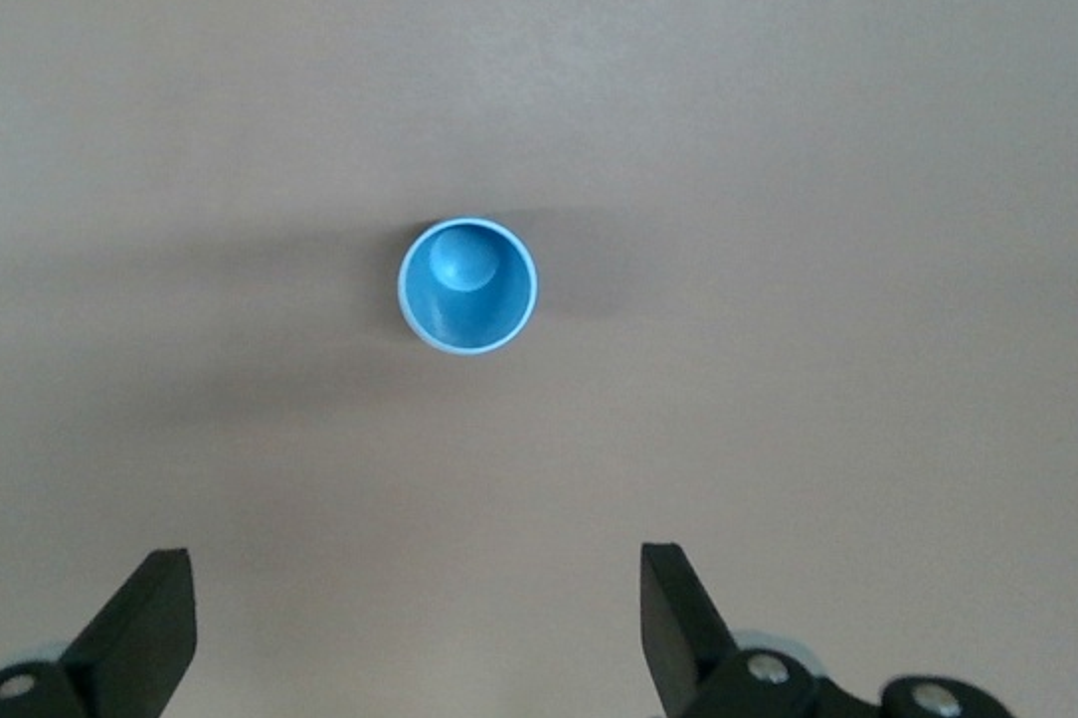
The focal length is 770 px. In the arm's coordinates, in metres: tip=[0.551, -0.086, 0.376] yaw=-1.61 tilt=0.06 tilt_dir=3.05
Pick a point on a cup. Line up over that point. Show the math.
Cup: pixel (468, 285)
Spot straight below the gripper: (449, 267)
Gap right in the picture ≈ 0.013 m
Gap up in the picture ≈ -0.013 m
Picture right, in the arm's axes = (cos(yaw), sin(yaw)) = (cos(-1.61), sin(-1.61)) = (-0.039, -0.999)
Picture up, in the arm's axes = (-sin(yaw), cos(yaw)) = (0.999, -0.039)
Move = gap right × picture right + gap up × picture up = 0.013 × (-0.039, -0.999) + (-0.013) × (0.999, -0.039) = (-0.013, -0.012) m
Target = tip + move = (0.551, -0.086) + (-0.013, -0.012) = (0.538, -0.098) m
Length of the move = √((-0.013)² + (-0.012)²) = 0.018 m
Lined up already (within 0.02 m)? 0.018 < 0.02, so yes
